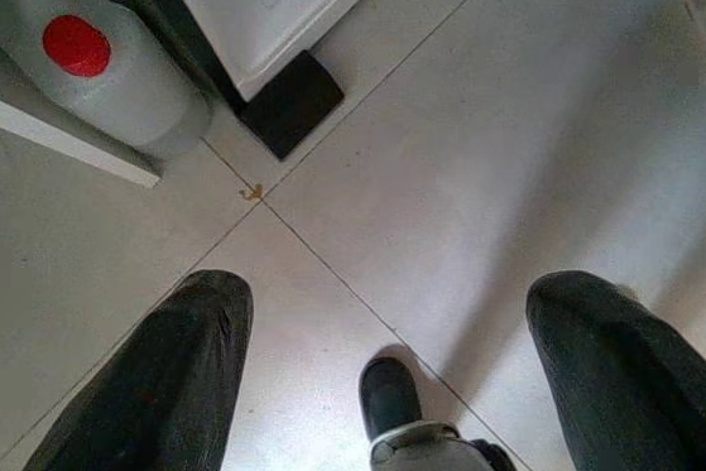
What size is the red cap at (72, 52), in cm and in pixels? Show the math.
Actual size ≈ 3.8 cm
Edges: (61, 69), (91, 27)
Apparent size = √((91 - 61)² + (69 - 27)²) = 52 px
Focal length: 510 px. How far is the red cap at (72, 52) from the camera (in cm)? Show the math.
Depth = focal length · actual size / apparent size = 510 · 3.8 / 52 = 37.3 cm
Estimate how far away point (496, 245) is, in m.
0.626
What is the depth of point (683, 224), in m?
0.631
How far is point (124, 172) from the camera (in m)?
0.534
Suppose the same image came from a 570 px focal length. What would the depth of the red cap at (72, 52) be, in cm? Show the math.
Depth = focal length · actual size / apparent size = 570 · 3.8 / 52 = 41.7 cm
